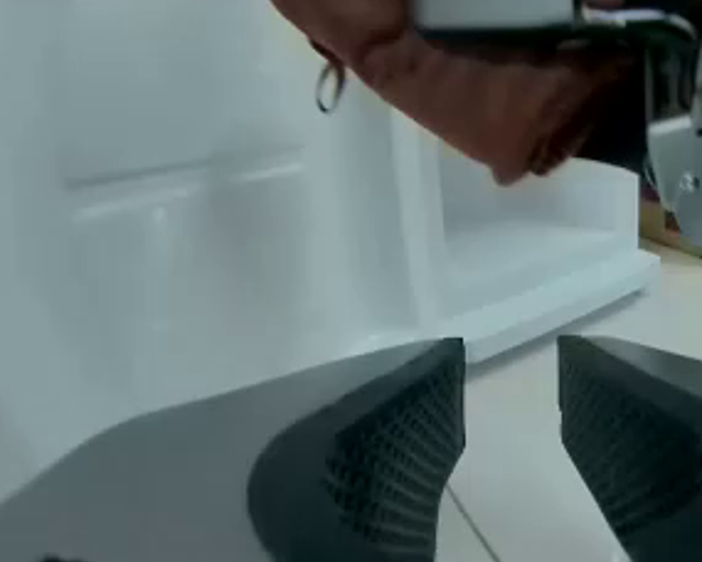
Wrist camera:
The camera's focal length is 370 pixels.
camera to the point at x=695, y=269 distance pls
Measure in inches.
~14.4 inches
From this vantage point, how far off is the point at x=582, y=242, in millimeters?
~382 millimeters
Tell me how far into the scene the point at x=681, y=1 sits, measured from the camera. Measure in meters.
~0.057 meters
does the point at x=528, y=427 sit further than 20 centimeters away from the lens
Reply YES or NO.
YES
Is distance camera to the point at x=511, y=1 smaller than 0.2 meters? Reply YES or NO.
YES
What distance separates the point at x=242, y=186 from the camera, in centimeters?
~22.9 centimeters
